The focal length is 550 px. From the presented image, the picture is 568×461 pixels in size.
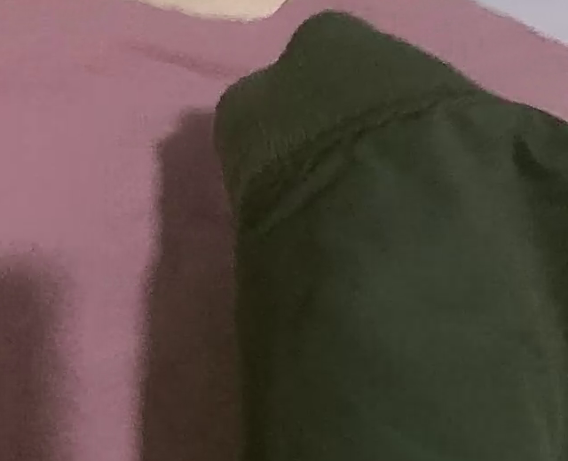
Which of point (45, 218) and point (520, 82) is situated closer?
point (45, 218)

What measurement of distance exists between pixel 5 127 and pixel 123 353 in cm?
9.7

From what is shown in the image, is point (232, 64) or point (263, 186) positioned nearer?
point (263, 186)

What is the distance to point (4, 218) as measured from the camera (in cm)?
15.0

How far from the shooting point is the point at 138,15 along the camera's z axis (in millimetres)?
233

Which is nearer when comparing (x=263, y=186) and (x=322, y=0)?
(x=263, y=186)

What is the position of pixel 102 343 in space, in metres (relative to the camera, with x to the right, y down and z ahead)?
(-0.048, 0.027, 0.135)

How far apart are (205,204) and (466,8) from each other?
29.8 centimetres

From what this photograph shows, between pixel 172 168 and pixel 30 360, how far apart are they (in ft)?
0.27

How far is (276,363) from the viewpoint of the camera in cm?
9.6

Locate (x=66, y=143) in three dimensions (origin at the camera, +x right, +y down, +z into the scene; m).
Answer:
(-0.076, -0.033, 0.176)

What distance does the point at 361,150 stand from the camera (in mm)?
121

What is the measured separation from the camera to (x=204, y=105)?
210mm

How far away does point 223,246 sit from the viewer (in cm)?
17.0

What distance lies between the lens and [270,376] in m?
0.10

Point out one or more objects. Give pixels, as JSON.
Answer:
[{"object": "dark olive green garment", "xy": [466, 315]}]

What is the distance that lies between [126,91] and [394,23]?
182 mm

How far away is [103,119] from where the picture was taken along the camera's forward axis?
188mm
